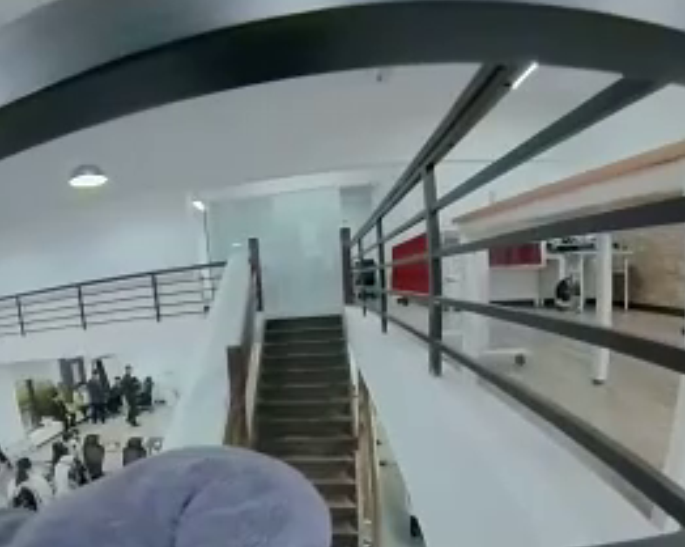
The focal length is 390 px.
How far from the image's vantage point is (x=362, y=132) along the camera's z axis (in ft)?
21.036

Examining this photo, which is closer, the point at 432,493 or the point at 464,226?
the point at 432,493

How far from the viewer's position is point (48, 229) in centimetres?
624.4

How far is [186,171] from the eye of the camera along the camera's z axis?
626.2 cm

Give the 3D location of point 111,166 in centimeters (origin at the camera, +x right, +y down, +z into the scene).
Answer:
(-378.5, -203.3, 606.3)

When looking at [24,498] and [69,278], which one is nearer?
[24,498]

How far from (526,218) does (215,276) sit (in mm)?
5784

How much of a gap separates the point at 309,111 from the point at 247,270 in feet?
8.839

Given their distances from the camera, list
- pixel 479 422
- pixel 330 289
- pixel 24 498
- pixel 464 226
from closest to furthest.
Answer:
pixel 479 422 → pixel 464 226 → pixel 24 498 → pixel 330 289

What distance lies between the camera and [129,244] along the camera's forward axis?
6401 mm

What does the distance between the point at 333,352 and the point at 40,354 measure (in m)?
5.742

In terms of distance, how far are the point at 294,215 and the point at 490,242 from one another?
23.525ft

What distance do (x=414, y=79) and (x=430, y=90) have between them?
0.949ft

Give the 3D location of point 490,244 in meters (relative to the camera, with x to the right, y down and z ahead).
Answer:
(0.410, -0.086, 1.159)

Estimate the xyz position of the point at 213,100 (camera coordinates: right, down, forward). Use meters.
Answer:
(-1.893, -2.835, 6.092)

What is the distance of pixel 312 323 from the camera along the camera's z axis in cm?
617.4

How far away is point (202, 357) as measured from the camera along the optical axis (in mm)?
3364

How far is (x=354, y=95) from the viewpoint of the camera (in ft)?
20.788

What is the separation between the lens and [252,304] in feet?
19.394

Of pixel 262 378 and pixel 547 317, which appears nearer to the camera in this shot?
pixel 547 317

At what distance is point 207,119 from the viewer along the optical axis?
20.111 ft

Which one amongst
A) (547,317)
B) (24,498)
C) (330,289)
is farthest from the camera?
(330,289)

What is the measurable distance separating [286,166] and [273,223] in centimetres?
187.8
